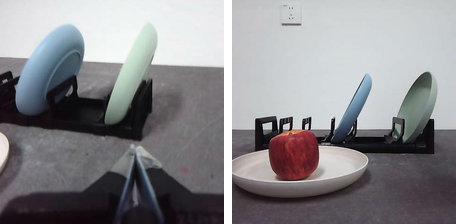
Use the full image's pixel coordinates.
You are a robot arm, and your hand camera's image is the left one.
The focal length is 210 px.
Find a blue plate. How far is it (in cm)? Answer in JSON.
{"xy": [48, 70], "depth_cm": 34.8}
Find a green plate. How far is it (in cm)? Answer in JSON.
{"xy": [132, 70], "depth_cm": 29.7}
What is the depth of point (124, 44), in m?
0.786
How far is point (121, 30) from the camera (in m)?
0.765
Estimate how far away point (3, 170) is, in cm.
32.5
